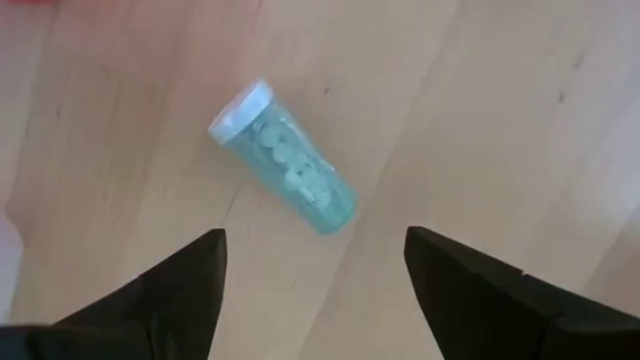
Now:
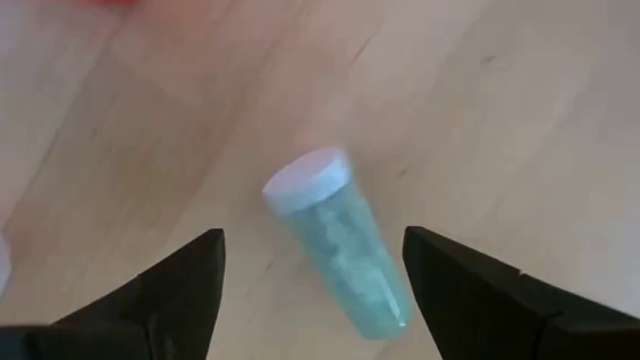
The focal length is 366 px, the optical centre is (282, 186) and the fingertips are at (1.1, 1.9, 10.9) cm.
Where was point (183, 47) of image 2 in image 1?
[112, 24]
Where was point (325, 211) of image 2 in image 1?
[267, 136]
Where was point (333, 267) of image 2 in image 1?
[285, 183]
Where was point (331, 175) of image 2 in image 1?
[257, 98]
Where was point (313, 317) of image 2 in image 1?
[281, 232]
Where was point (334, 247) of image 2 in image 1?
[284, 166]
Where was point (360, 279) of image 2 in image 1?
[312, 188]
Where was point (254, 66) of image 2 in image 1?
[177, 25]
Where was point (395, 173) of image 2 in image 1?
[319, 92]
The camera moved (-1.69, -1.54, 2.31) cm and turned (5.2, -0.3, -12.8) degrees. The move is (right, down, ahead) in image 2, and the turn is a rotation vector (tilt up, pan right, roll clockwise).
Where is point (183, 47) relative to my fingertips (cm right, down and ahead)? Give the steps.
Match in image 1: (112, 24)
Lens distortion: small
With the camera's turn undone = (112, 24) rotated by (-5.2, 0.3, 12.8) degrees = (156, 31)
Shift in x = 156 − 183 = -27 px
Pixels from centre = 156 − 282 = -126 px
Depth = (focal length × move right − pixels from centre × move ahead) / shift = (366 × (-1.69) − (-126) × 2.31) / (-27) = (-618.54 − (-291.06)) / (-27) = -327.48 / (-27) = 12.1 cm
Right of the camera = (x − centre x) × depth / focal length = (183 − 282) × 12.1 / 366 = -3.3 cm
Down from the camera = (y − centre y) × depth / focal length = (47 − 186) × 12.1 / 366 = -4.6 cm
Offset = (right, down, depth) − fingertips = (-3.3, -4.6, 12.1) − (1.1, 1.9, 10.9) = (-4.4, -6.5, 1.2) cm
Between the fingers? no
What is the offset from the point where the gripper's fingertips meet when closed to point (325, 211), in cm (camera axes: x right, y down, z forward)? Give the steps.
Match in image 1: (267, 136)
Lens distortion: small
With the camera's turn undone = (267, 136) rotated by (-5.2, 0.3, 12.8) degrees = (277, 167)
Shift in x = 277 − 325 = -48 px
Pixels from centre = 277 − 282 = -5 px
Depth = (focal length × move right − pixels from centre × move ahead) / shift = (366 × (-1.69) − (-5) × 2.31) / (-48) = (-618.54 − (-11.55)) / (-48) = -606.99 / (-48) = 12.6 cm
Right of the camera = (x − centre x) × depth / focal length = (325 − 282) × 12.6 / 366 = 1.5 cm
Down from the camera = (y − centre y) × depth / focal length = (211 − 186) × 12.6 / 366 = 0.9 cm
Offset = (right, down, depth) − fingertips = (1.5, 0.9, 12.6) − (1.1, 1.9, 10.9) = (0.4, -1.0, 1.7) cm
Between the fingers? no
